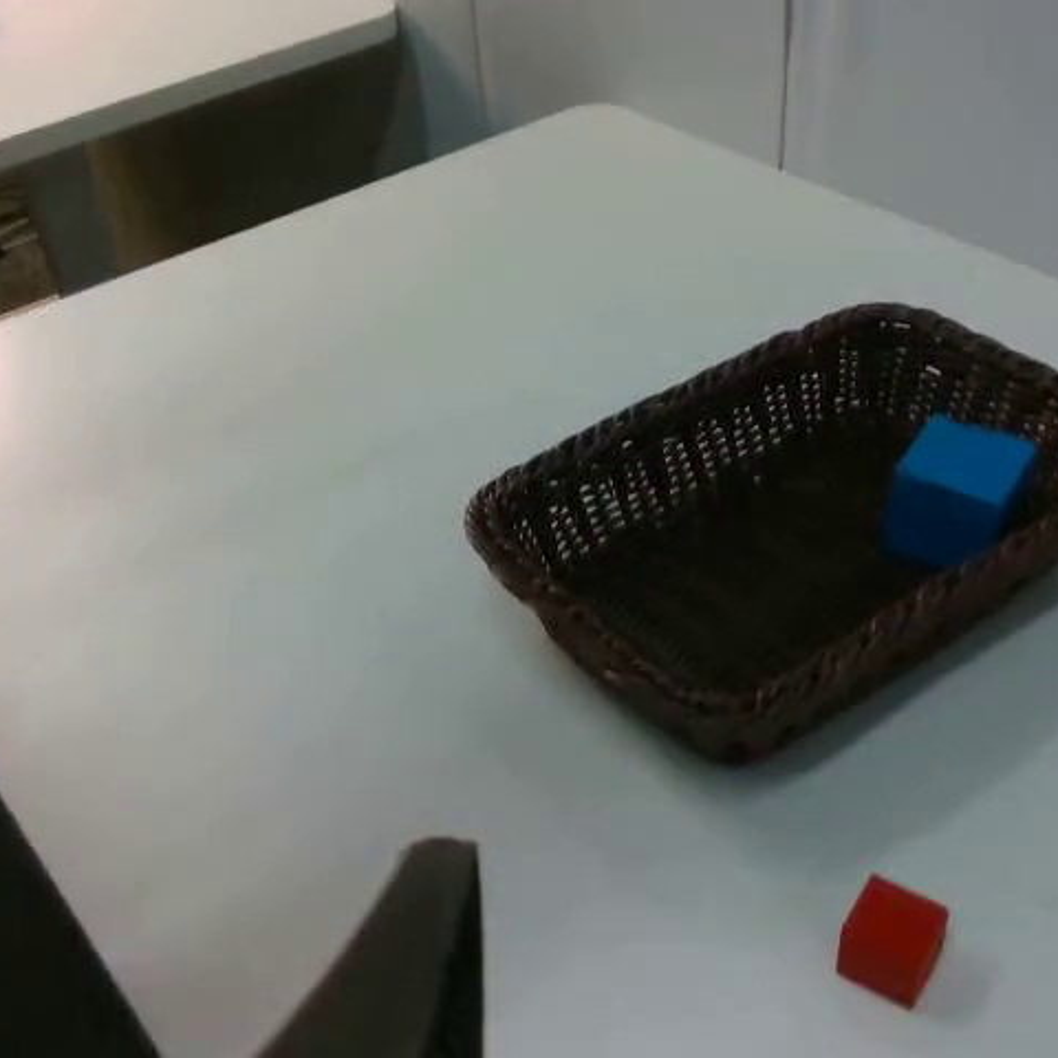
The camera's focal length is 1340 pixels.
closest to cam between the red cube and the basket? the red cube
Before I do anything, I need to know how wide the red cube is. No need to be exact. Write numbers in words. thirty-three millimetres
